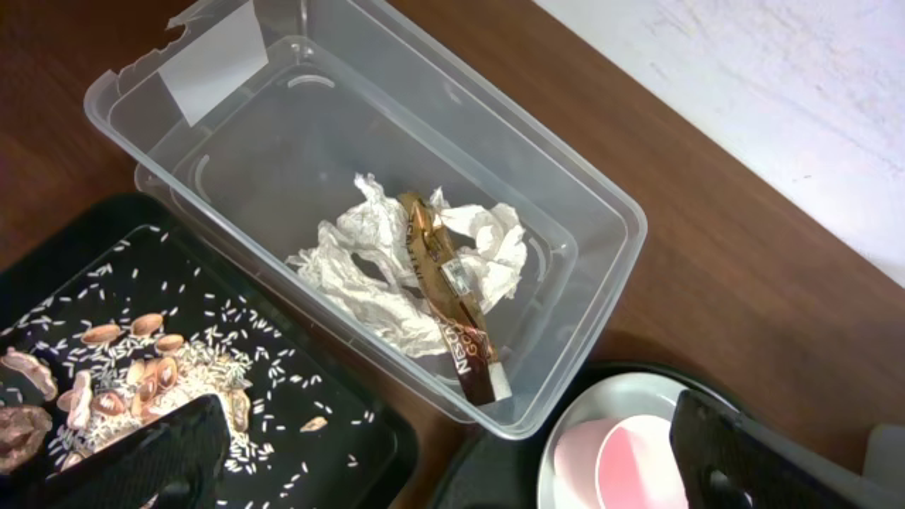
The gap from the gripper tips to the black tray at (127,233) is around 33.3 cm.
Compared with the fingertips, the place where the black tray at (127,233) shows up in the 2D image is higher.
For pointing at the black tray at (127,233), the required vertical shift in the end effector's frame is down.
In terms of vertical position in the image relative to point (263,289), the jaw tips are further down.
